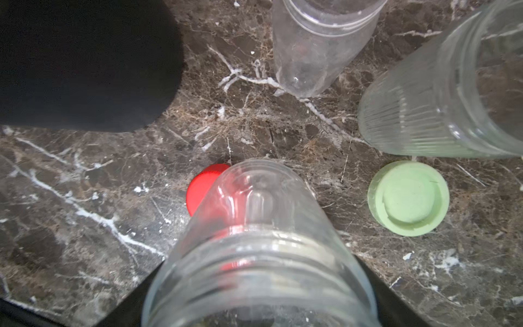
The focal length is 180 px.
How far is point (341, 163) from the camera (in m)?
0.22
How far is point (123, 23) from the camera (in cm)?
13.6
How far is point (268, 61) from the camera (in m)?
0.22
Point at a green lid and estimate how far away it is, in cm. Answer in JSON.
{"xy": [407, 195], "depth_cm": 21.2}
